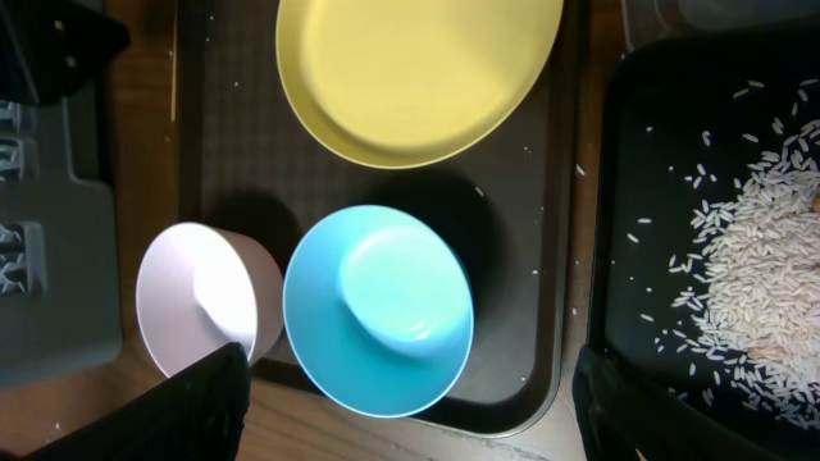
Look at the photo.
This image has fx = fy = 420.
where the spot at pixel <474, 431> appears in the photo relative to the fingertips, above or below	below
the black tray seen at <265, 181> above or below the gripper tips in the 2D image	above
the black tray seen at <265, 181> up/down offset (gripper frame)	down: 2.8 centimeters
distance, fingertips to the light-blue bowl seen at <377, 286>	18.8 centimeters
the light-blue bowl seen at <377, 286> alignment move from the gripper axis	left: 2.1 centimeters, down: 8.1 centimeters
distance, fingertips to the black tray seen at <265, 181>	25.9 centimeters
